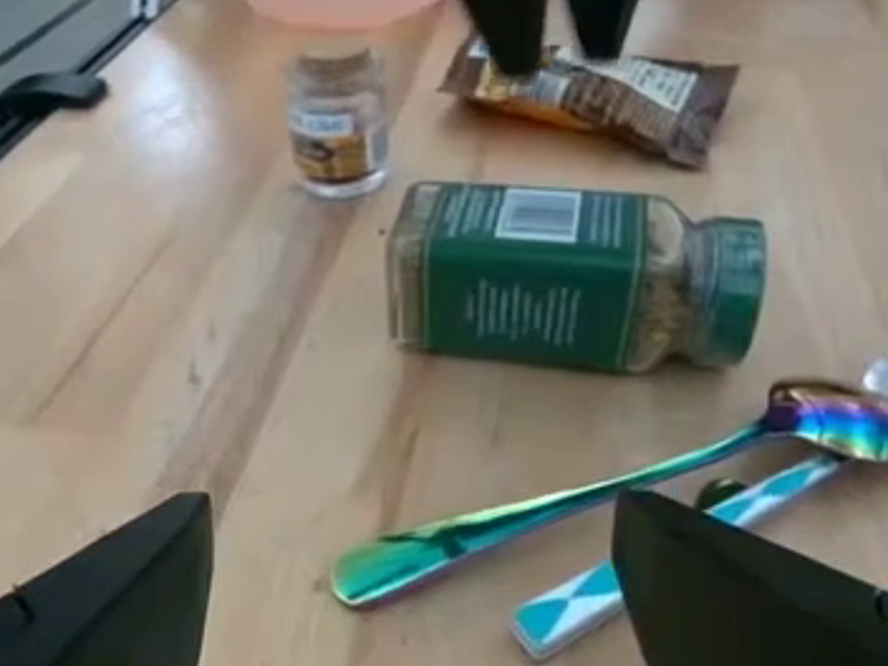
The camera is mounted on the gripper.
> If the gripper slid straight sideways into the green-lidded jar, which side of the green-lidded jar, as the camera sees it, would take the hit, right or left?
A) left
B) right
A
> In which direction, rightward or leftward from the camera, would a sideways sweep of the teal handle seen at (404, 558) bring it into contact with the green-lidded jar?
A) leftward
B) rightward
B
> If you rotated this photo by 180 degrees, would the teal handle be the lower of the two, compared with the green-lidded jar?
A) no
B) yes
A
